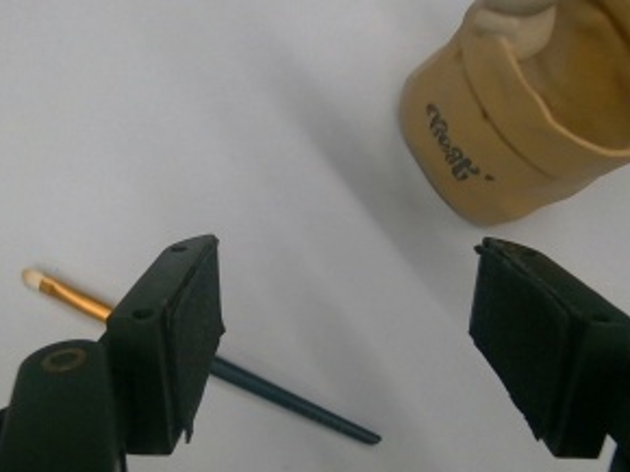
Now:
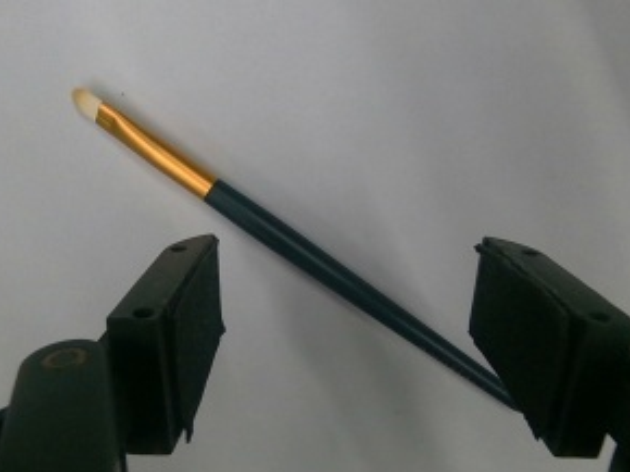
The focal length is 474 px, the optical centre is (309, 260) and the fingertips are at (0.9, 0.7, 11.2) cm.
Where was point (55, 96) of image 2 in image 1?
[8, 277]
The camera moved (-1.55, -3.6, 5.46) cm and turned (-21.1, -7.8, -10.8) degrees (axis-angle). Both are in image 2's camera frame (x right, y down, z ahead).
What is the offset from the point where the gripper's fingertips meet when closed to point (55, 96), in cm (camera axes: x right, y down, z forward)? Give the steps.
Match in image 1: (8, 277)
Lens distortion: small
Corrected for the turn = (8, 277) rotated by (21.1, 7.8, 10.8) degrees = (92, 50)
Disparity in y = 50 - 96 = -46 px
Pixels from centre = 50 - 260 = -210 px
Depth = (focal length × move down - pixels from centre × move ahead) / disparity = (474 × (-3.6) - (-210) × 5.46) / (-46) = (-1706.4 - (-1146.6)) / (-46) = -559.8 / (-46) = 12.2 cm
Right of the camera = (x - centre x) × depth / focal length = (55 - 309) × 12.2 / 474 = -6.5 cm
Down from the camera = (y - centre y) × depth / focal length = (96 - 260) × 12.2 / 474 = -4.2 cm
Offset = (right, down, depth) - fingertips = (-6.5, -4.2, 12.2) - (0.9, 0.7, 11.2) = (-7.4, -4.9, 1.0) cm
Between the fingers? no
